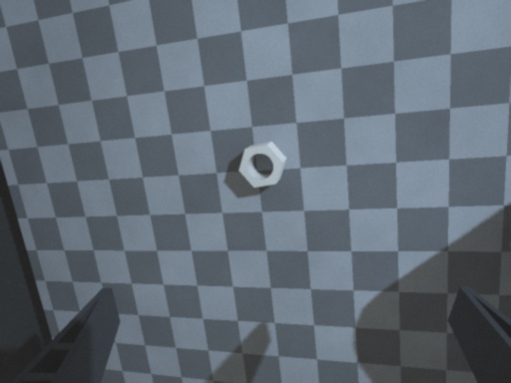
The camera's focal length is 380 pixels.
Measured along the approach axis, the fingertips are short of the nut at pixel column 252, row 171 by 8 cm.
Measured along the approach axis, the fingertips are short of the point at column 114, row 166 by 11 cm.
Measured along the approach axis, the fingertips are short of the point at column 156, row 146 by 11 cm.
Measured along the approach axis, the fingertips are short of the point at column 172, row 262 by 9 cm.
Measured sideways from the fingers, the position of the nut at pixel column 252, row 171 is 1 cm left.
